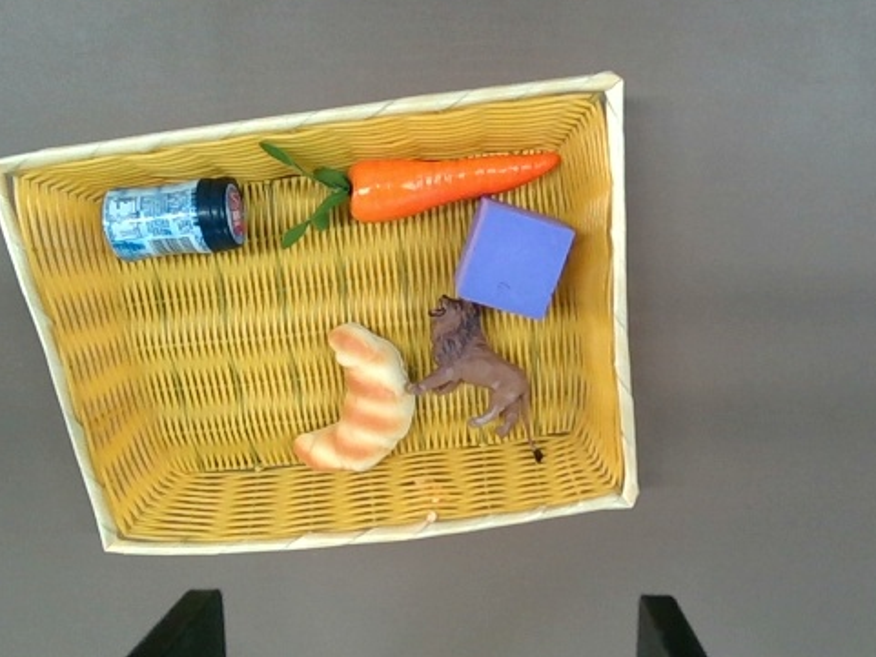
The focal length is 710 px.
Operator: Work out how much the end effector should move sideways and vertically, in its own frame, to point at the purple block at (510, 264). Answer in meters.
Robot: The in-plane displacement from the gripper axis to the purple block at (510, 264) amounts to 0.030 m to the right and 0.083 m up.
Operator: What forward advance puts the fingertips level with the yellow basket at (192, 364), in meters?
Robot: It's 0.366 m.
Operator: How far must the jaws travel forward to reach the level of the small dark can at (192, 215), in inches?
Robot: 11.8 in along the approach axis.
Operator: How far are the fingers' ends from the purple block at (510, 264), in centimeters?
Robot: It measures 31.2 cm.
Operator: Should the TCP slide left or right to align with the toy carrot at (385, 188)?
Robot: Hmm, left.
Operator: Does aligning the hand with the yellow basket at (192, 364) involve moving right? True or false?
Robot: false
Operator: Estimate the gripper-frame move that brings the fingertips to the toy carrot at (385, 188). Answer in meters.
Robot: The hand-frame displacement from the fingertips to the toy carrot at (385, 188) is 0.051 m to the left, 0.132 m up and 0.310 m forward.
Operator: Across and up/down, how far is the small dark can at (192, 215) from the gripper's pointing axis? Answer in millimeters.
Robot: The in-plane displacement from the gripper axis to the small dark can at (192, 215) amounts to 173 mm to the left and 114 mm up.
